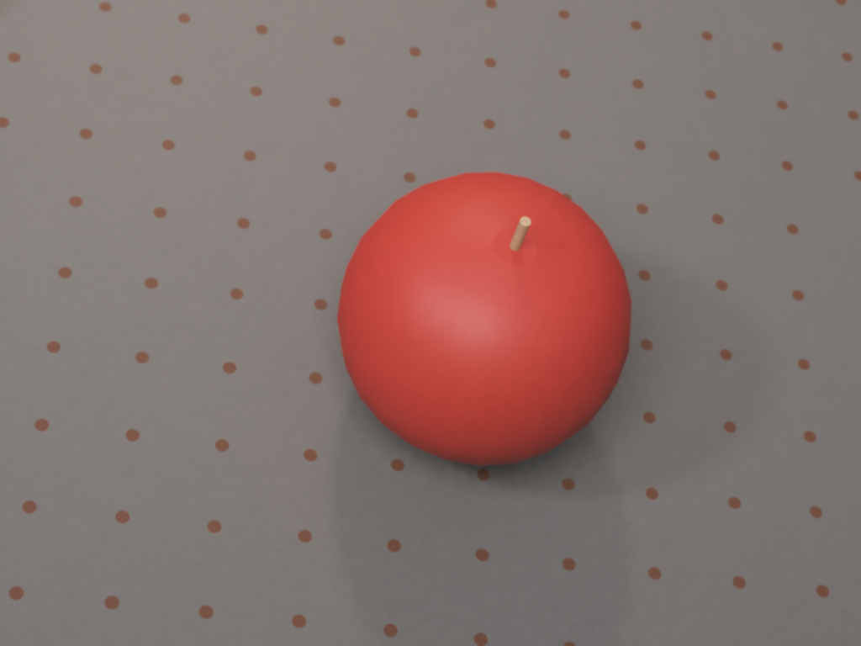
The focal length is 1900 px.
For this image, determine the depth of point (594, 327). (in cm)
42.9 centimetres

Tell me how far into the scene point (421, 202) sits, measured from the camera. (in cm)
43.8 centimetres

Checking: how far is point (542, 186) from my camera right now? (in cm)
44.8 centimetres

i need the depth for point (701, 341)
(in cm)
50.1 centimetres

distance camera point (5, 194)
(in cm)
48.3 centimetres

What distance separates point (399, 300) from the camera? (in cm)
42.5 centimetres

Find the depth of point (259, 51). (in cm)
52.2 centimetres

